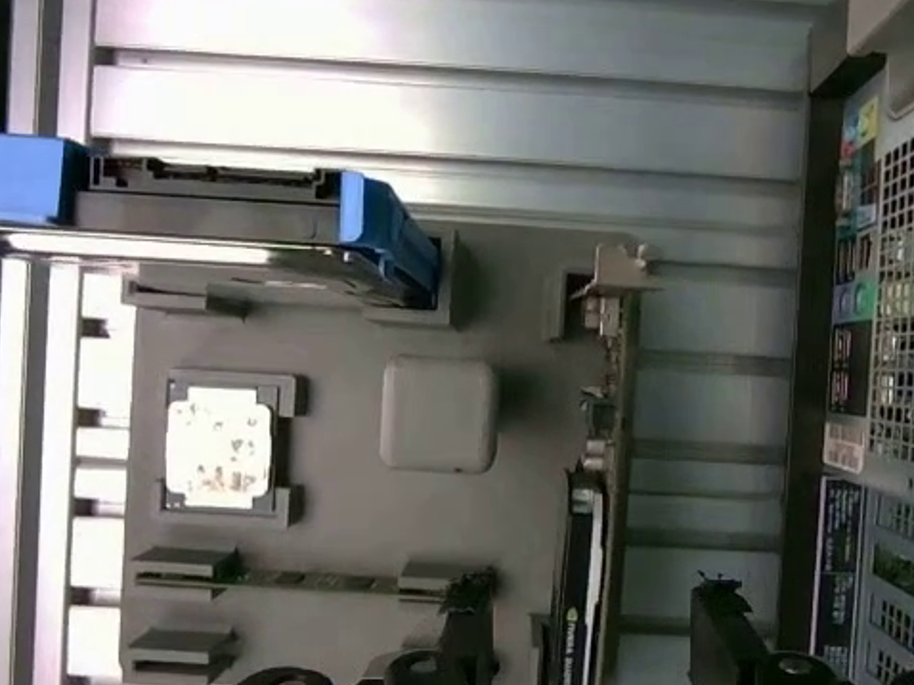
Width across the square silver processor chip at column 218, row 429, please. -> 4 cm
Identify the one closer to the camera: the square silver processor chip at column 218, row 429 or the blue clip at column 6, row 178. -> the blue clip
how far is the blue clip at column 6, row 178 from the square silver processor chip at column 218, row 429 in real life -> 15 cm
